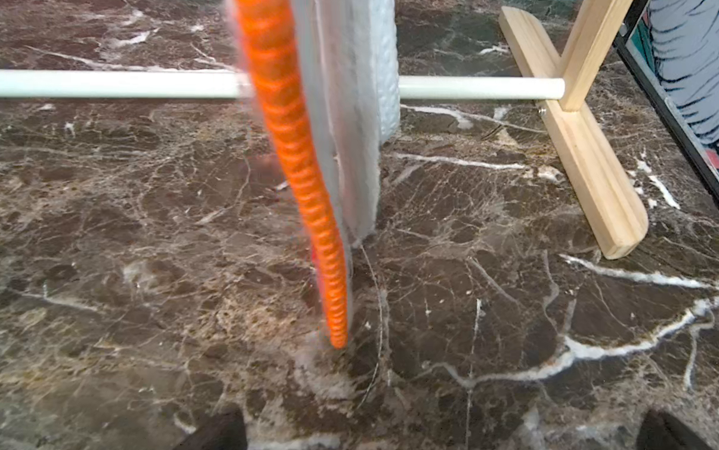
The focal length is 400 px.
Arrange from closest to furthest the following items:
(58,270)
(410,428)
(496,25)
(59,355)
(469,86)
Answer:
1. (410,428)
2. (59,355)
3. (58,270)
4. (469,86)
5. (496,25)

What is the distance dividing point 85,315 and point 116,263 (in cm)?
2.3

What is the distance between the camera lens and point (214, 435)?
0.092 metres

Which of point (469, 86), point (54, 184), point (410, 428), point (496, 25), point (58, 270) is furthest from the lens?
point (496, 25)

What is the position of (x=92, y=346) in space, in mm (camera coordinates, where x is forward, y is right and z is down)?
(185, -101, 44)

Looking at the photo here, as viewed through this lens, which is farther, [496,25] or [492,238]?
[496,25]

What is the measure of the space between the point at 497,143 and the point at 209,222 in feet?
0.559

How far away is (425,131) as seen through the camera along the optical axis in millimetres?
251

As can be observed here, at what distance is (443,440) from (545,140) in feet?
0.597

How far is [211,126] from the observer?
0.831 ft

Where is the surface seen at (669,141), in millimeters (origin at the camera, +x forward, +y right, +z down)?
(244, 220, -55)

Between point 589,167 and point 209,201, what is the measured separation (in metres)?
0.212

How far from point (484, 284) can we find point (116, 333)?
15.8 cm

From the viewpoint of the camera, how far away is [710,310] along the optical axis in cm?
17.8

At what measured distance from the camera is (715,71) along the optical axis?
0.287 meters

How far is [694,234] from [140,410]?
28.3 cm

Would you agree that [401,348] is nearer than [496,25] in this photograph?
Yes

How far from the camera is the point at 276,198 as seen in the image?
0.734 ft

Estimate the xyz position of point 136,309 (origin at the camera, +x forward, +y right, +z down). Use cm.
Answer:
(19.3, -9.0, 3.2)

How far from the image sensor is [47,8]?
0.317m

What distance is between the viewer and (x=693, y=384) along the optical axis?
0.160 metres

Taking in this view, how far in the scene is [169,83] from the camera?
25.5 cm

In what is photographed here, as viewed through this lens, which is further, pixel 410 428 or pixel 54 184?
pixel 54 184
